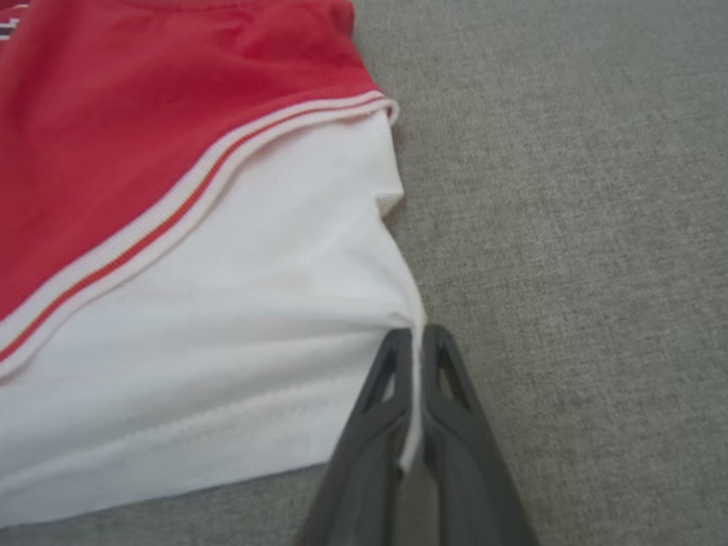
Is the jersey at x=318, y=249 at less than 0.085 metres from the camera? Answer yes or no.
No.
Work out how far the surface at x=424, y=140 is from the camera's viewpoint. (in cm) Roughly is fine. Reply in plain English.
The surface at x=424, y=140 appears at a camera distance of 14 centimetres.
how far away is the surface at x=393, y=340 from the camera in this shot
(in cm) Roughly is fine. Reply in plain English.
The distance from the camera to the surface at x=393, y=340 is 9 centimetres.
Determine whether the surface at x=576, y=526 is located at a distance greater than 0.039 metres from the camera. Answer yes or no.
Yes.
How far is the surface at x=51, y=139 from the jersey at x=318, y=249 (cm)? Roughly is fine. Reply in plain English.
The 3D distance between the surface at x=51, y=139 and the jersey at x=318, y=249 comes to 9 centimetres.
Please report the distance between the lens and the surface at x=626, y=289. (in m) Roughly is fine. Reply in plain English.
The distance between the lens and the surface at x=626, y=289 is 0.10 metres.
